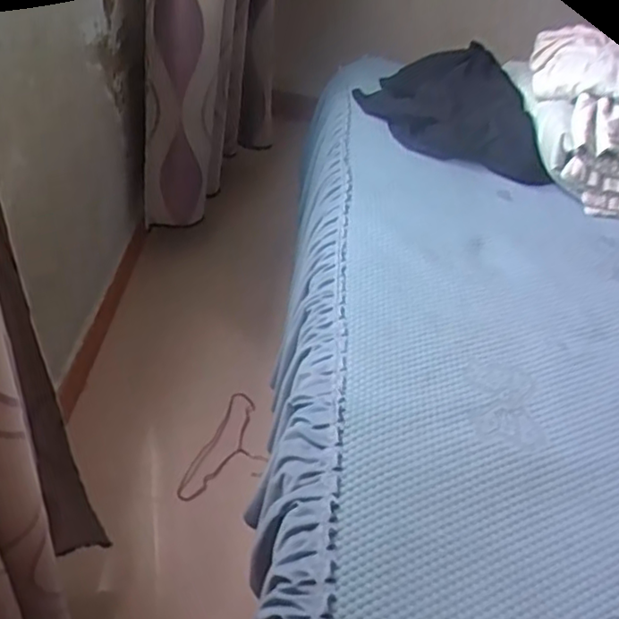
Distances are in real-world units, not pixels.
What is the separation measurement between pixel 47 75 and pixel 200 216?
0.617 metres

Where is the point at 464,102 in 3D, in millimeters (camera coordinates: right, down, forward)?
(292, -389, 1236)

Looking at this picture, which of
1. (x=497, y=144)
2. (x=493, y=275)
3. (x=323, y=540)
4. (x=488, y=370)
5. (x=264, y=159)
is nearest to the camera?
(x=323, y=540)

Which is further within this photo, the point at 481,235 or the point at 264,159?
the point at 264,159

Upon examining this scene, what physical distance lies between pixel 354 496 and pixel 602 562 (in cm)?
27.2

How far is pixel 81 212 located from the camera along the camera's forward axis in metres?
1.269

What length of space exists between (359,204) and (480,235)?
0.206 metres

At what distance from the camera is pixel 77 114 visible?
3.744 feet

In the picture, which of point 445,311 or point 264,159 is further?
point 264,159

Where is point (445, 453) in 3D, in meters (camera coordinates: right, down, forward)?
(0.157, 0.168, 0.762)

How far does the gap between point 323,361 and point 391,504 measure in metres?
0.232

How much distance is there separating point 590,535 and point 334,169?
760 millimetres

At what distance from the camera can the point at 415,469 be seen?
0.749m

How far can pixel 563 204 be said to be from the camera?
1153 mm

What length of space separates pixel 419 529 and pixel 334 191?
25.33 inches

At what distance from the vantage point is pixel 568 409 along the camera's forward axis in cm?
83.1

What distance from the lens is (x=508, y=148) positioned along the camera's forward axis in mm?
1195

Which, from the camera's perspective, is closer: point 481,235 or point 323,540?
point 323,540

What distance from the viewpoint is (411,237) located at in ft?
3.457

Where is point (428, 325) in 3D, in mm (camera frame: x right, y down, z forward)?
(165, 22, 916)

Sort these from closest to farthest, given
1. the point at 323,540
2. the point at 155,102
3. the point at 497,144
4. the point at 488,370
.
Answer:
the point at 323,540 → the point at 488,370 → the point at 497,144 → the point at 155,102

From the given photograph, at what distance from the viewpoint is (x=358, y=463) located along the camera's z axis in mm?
752

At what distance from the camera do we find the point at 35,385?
712mm
